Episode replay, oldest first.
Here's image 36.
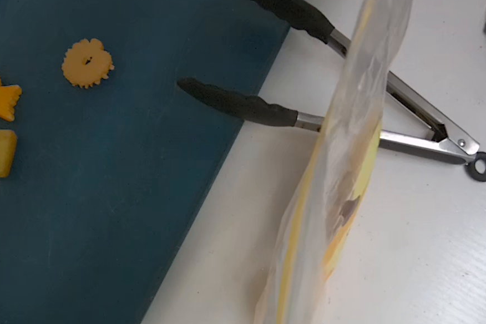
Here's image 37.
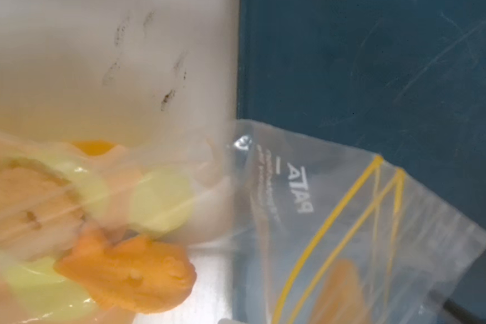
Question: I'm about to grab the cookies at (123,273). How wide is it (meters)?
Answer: 0.030 m

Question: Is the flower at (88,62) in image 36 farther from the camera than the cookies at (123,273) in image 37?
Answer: yes

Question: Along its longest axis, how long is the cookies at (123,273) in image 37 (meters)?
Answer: 0.059 m

